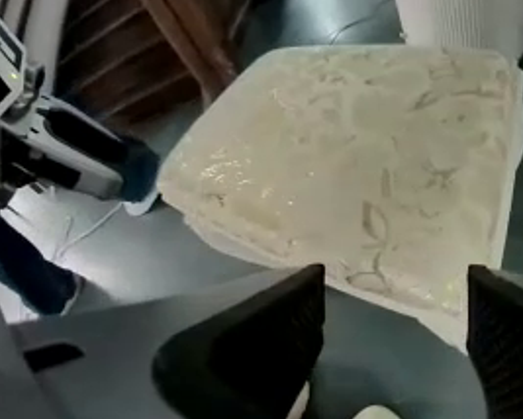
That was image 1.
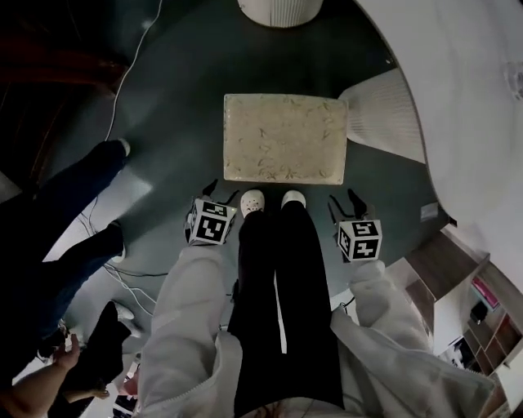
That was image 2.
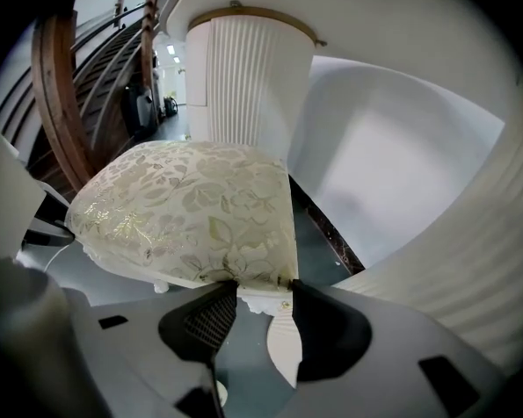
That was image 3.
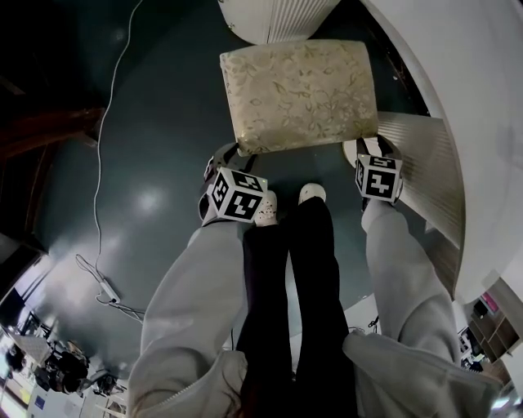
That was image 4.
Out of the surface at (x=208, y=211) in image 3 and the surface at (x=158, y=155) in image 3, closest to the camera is the surface at (x=208, y=211) in image 3.
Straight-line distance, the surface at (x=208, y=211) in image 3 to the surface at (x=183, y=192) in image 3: 3.5cm.
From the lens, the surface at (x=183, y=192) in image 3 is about 11.7cm away.
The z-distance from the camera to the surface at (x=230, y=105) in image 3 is 50.6cm.
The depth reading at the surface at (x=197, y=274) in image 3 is 8.2cm.
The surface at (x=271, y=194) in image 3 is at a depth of 12.6cm.
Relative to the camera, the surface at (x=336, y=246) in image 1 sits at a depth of 20.8cm.
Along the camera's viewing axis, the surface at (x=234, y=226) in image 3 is 10.5cm out.
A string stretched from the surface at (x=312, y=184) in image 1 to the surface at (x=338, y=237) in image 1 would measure 5.0cm.
